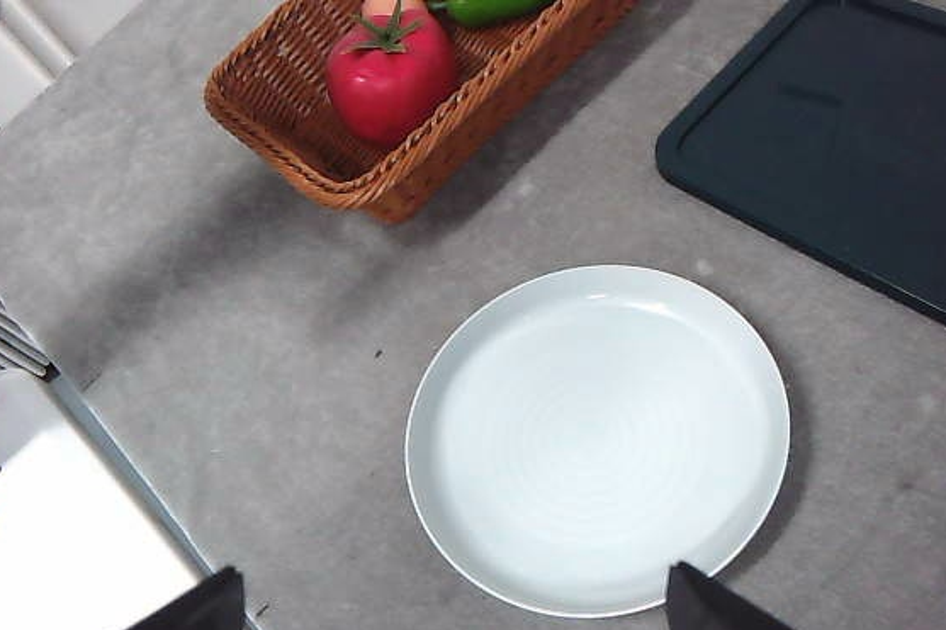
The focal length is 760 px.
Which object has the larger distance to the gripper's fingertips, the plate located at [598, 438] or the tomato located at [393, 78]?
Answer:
The tomato
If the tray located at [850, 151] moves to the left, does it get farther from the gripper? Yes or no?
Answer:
No
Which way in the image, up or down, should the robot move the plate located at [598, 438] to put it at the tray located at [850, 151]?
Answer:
Up
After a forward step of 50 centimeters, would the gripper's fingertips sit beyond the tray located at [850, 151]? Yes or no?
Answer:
Yes
